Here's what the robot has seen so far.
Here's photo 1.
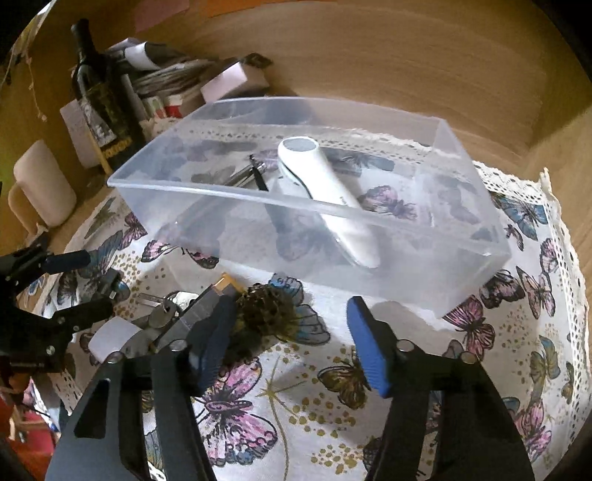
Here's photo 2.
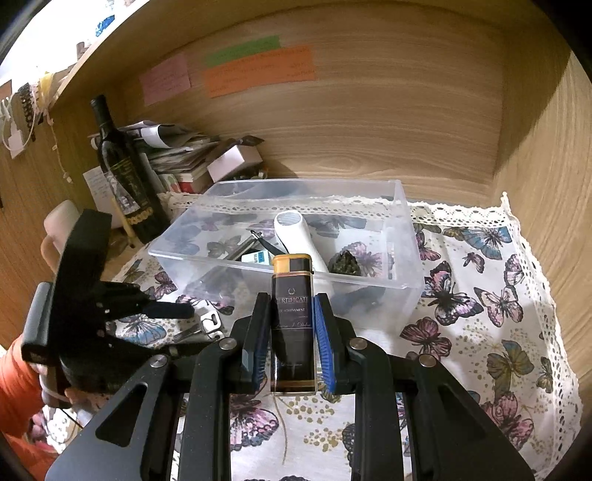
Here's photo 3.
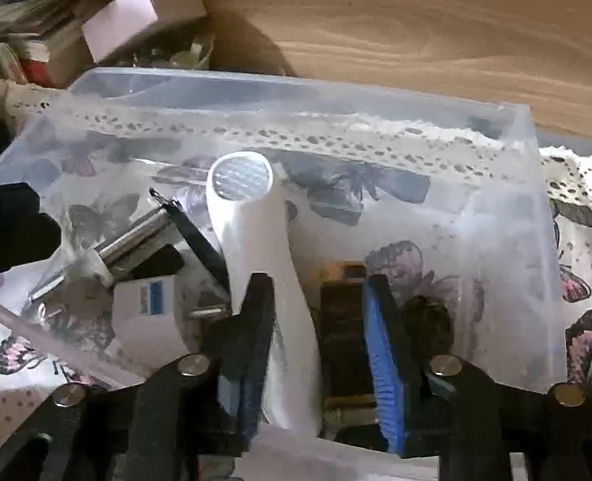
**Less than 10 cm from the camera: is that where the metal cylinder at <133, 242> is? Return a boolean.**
False

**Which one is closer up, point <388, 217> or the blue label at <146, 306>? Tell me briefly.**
Looks like the blue label at <146, 306>.

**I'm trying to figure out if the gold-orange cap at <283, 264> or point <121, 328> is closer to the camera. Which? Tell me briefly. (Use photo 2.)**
That's the gold-orange cap at <283, 264>.

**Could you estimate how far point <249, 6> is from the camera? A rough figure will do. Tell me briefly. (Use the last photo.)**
About 28 cm from the camera.

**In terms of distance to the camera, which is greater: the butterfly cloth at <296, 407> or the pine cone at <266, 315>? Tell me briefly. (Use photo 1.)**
That would be the pine cone.

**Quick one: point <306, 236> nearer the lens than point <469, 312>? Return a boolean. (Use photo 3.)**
False

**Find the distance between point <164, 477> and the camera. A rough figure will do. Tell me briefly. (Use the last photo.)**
It's roughly 6 cm from the lens.

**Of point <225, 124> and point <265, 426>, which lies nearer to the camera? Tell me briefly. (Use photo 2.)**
It's point <265, 426>.

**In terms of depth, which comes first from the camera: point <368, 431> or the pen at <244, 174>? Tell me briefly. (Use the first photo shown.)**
That's point <368, 431>.

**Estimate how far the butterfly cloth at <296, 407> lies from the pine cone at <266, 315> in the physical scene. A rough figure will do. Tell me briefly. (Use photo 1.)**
Around 6 cm.

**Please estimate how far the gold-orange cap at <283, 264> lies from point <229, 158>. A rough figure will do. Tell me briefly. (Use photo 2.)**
It's about 28 cm.

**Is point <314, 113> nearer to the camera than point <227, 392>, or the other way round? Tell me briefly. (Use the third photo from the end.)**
It's point <227, 392>.

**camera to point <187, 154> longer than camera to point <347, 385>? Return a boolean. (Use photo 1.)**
True

